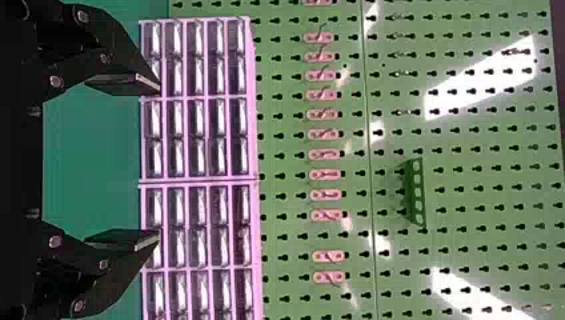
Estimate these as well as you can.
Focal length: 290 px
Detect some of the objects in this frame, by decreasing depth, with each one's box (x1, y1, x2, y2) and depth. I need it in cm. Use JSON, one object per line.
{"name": "green pegboard", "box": [171, 0, 565, 320], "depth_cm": 71.3}
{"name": "pink plastic organizer rack", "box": [140, 17, 263, 320], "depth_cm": 55.2}

